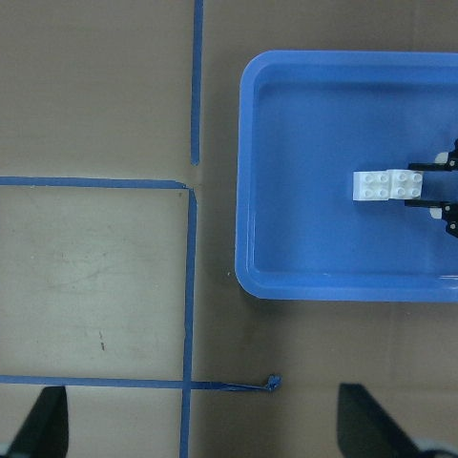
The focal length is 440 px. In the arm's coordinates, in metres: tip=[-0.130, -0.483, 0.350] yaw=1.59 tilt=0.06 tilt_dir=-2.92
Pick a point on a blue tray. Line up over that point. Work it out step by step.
Blue tray: at (325, 114)
Where the gripper would land: (187, 261)
Error right in the image ≈ 0.157 m
Error up in the image ≈ 0.164 m
Image right, in the arm's axes = (cos(yaw), sin(yaw)) = (cos(1.59), sin(1.59)) = (-0.019, 1.000)
Image up, in the arm's axes = (-sin(yaw), cos(yaw)) = (-1.000, -0.019)
Move = error right * image right + error up * image up = 0.157 * (-0.019, 1.000) + 0.164 * (-1.000, -0.019) = (-0.167, 0.154) m
New position = tip + move = (-0.130, -0.483) + (-0.167, 0.154) = (-0.297, -0.329) m
Length of the move = sqrt((-0.167)^2 + 0.154^2) = 0.227 m
Lined up before the move (within 0.02 m)? 0.227 >= 0.02, so no
